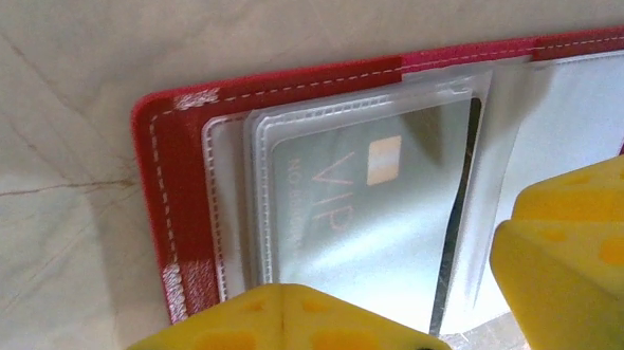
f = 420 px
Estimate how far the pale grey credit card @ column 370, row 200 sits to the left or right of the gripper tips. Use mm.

22 millimetres right

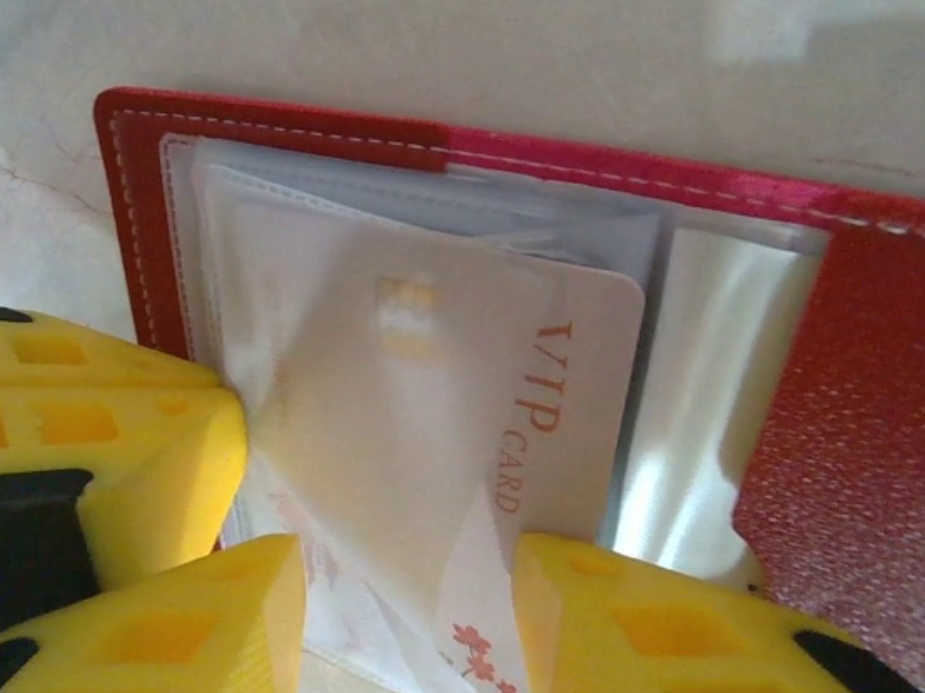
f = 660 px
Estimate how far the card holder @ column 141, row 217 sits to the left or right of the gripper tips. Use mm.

45 millimetres left

